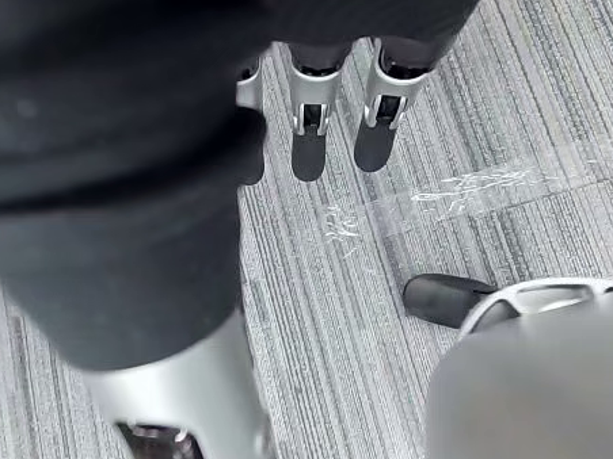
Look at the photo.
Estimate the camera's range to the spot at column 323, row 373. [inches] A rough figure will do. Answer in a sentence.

The spot at column 323, row 373 has a depth from the camera of 23 in.

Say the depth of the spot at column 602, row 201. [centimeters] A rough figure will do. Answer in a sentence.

The estimated depth of the spot at column 602, row 201 from the camera is 53 cm.

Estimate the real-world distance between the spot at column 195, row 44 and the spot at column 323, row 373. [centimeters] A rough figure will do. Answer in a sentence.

The direct distance between the spot at column 195, row 44 and the spot at column 323, row 373 works out to 58 cm.

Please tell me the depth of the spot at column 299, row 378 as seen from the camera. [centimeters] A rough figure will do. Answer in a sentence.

The spot at column 299, row 378 appears at a camera distance of 59 cm.

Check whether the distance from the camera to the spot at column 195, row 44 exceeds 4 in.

no

